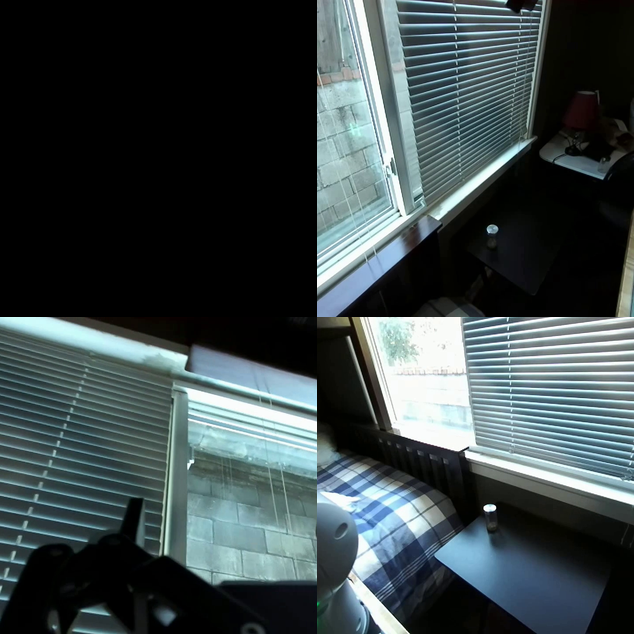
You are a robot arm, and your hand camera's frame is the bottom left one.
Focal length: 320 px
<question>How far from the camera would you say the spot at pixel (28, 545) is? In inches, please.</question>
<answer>around 15.4 in</answer>
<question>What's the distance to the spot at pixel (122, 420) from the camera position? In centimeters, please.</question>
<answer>around 58.5 cm</answer>
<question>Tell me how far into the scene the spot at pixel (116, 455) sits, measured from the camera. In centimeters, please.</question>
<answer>around 52.7 cm</answer>
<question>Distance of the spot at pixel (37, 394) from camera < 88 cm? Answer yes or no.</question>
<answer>yes</answer>
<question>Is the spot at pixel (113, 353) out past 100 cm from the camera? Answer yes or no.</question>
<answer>no</answer>
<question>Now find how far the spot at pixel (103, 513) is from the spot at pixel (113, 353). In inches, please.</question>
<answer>around 17.0 in</answer>
